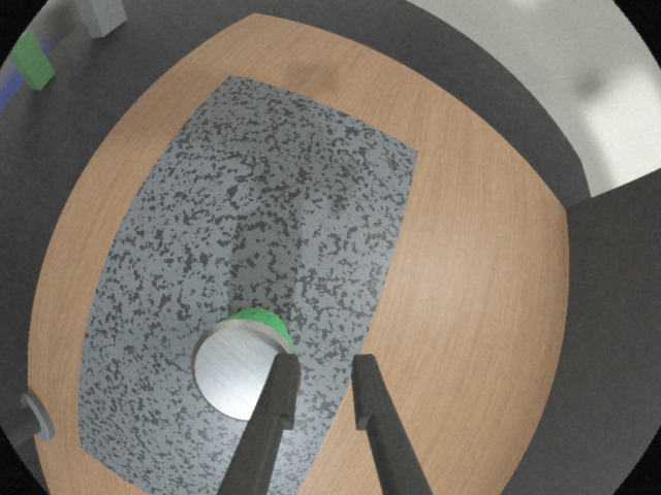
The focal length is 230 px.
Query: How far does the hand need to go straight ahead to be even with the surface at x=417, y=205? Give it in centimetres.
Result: 23.2 cm
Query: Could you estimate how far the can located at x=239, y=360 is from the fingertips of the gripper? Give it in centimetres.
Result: 4.8 cm
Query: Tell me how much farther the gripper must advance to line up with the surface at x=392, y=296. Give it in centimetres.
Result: 15.3 cm
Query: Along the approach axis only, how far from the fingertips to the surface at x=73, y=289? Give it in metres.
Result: 0.065 m
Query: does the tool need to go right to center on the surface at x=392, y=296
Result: Yes
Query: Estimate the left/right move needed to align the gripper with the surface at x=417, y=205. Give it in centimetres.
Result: Right: 12.9 cm
